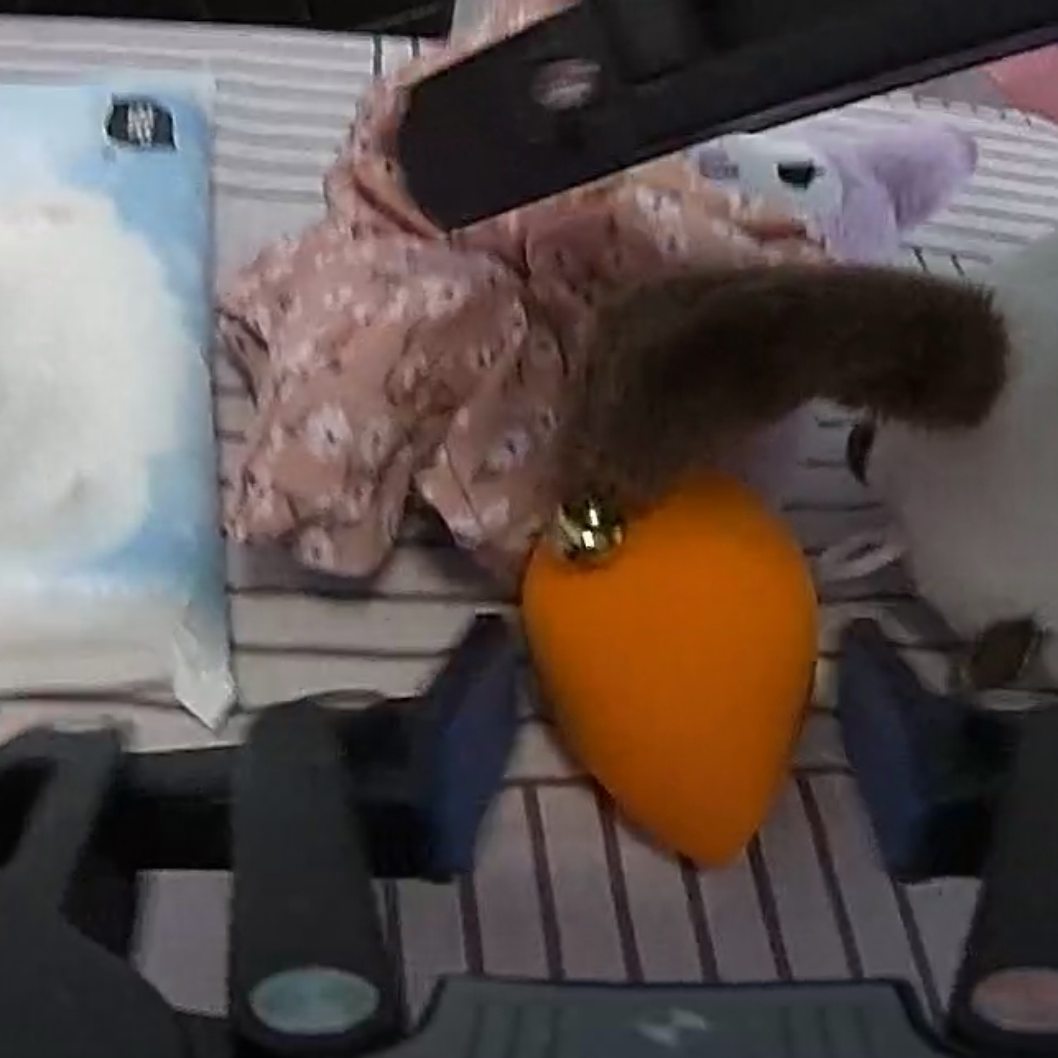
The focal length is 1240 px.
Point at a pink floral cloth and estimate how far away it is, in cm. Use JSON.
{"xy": [408, 359], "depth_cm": 15.8}
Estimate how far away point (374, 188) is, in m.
0.201
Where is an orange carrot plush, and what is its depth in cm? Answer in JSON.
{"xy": [673, 619], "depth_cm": 15.0}
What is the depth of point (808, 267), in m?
0.157
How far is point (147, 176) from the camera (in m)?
0.208
